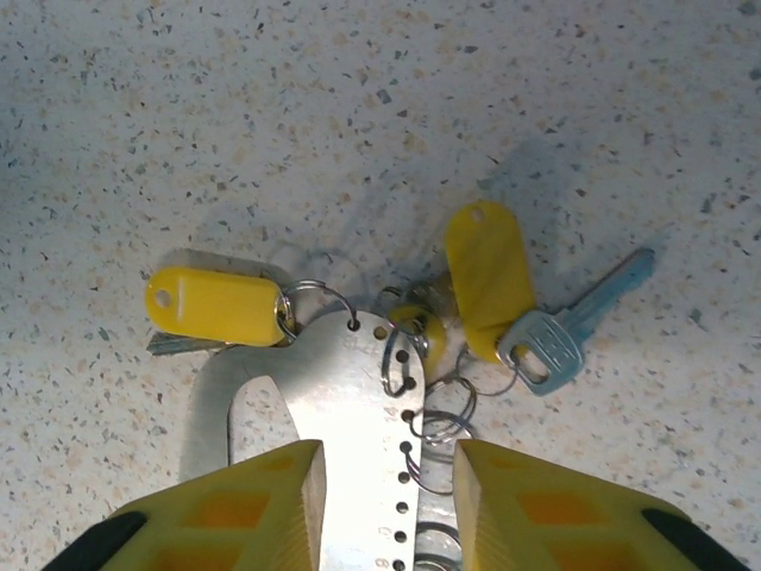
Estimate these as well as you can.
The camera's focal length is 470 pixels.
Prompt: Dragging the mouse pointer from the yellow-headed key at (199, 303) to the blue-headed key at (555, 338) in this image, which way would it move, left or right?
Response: Right

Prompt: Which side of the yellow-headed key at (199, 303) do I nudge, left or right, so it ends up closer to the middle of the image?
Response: Left

